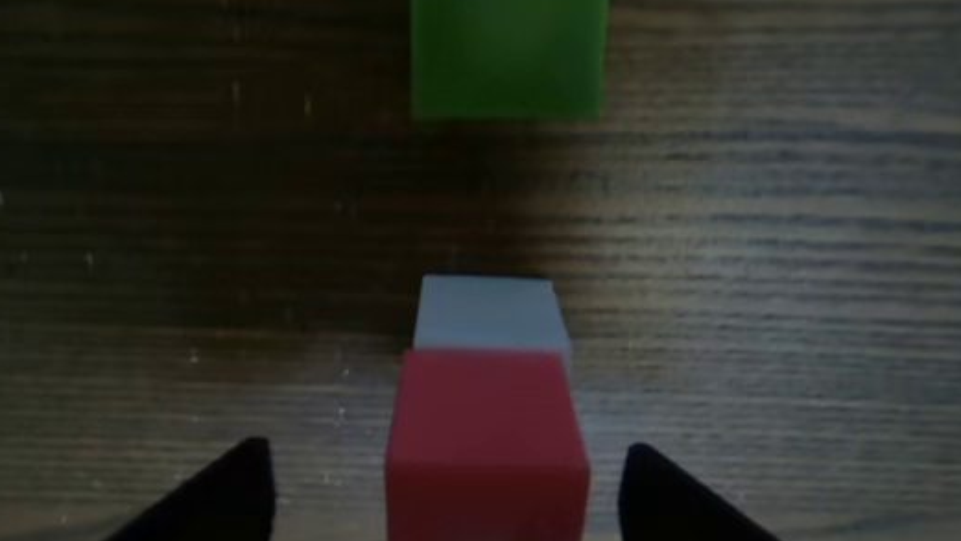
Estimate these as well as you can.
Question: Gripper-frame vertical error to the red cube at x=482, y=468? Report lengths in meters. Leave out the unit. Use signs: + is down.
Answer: -0.020

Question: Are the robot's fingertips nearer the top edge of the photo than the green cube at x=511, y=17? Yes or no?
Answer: no

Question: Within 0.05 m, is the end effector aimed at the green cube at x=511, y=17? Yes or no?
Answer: no

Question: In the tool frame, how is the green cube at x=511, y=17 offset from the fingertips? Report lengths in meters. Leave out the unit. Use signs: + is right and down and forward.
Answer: (+0.008, -0.068, +0.013)

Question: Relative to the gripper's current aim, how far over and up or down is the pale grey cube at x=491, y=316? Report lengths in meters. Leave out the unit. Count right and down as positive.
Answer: (+0.008, -0.018)

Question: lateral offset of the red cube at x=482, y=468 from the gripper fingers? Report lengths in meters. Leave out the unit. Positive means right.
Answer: +0.006

